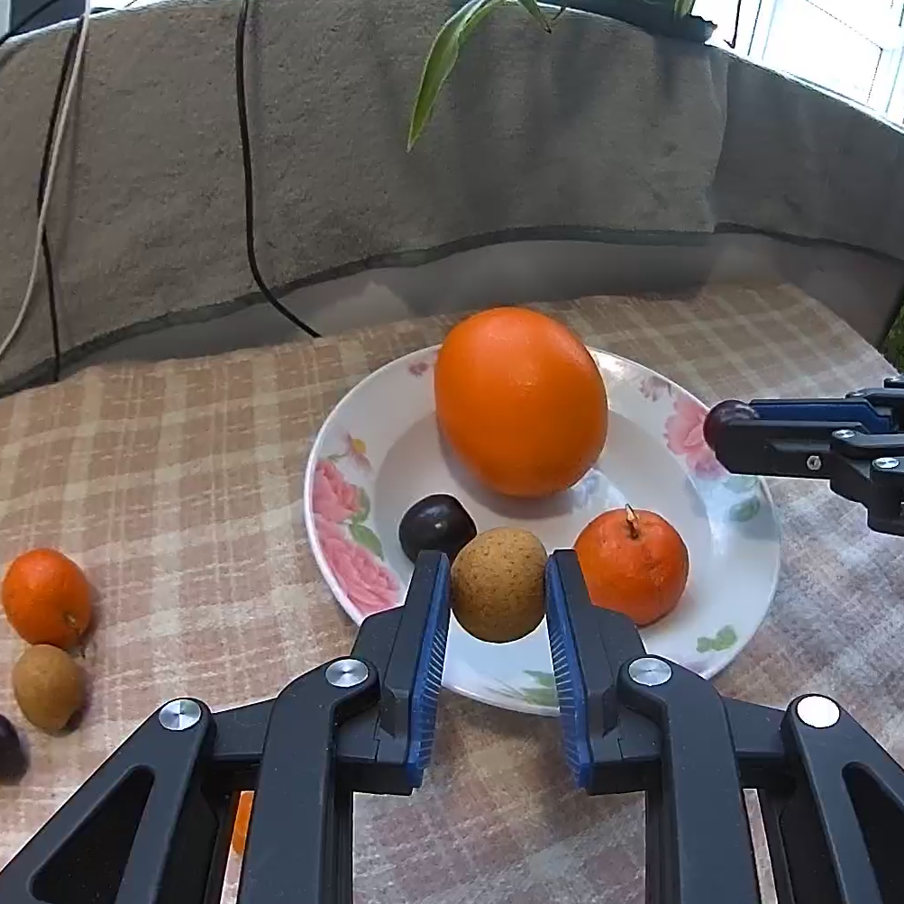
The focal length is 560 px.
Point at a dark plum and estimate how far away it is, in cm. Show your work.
Location: (437, 526)
Endpoints: (401, 547), (468, 513)
Size in the image = √((468 - 401)² + (547 - 513)²) = 75 px
True size ≈ 2.7 cm
Distance = focal length · true size / size in the image = 560 · 2.7 / 75 = 20.2 cm
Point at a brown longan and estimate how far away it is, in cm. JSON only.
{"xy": [500, 585], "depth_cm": 11.8}
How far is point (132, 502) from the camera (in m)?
0.20
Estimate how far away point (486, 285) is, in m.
0.37
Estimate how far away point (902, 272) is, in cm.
61.4
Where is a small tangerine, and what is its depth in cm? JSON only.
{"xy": [633, 567], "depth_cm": 17.0}
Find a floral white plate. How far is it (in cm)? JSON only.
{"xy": [735, 583], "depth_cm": 18.1}
